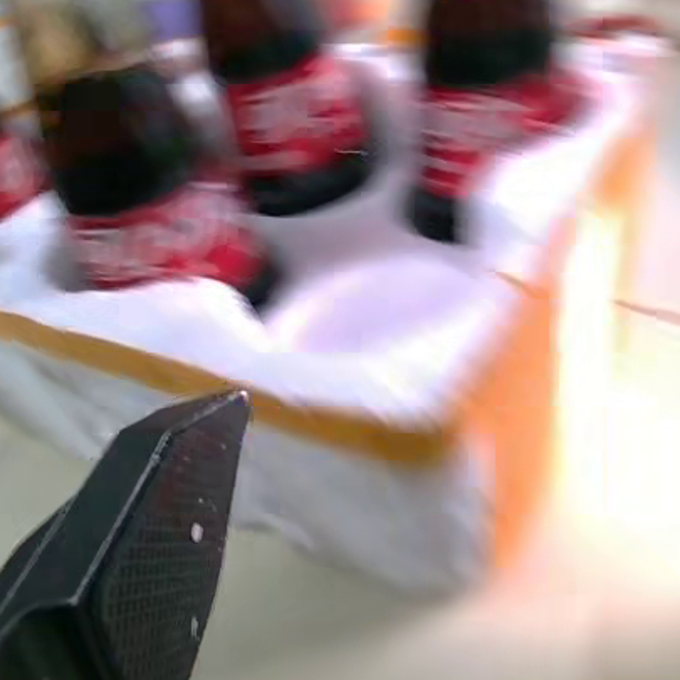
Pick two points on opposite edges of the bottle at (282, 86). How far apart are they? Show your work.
True span ≈ 4.0 cm
Endpoints: (226, 103), (346, 68)
Span in the image = √((346 - 226)² + (103 - 68)²) = 125 px
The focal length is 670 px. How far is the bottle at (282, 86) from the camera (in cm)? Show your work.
Distance from the camera = focal length · true span / span in the image = 670 · 4.0 / 125 = 21.4 cm
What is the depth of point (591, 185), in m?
0.150
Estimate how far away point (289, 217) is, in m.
0.230
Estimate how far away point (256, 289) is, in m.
0.196
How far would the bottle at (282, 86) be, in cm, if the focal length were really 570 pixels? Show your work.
Distance from the camera = focal length · true span / span in the image = 570 · 4.0 / 125 = 18.2 cm
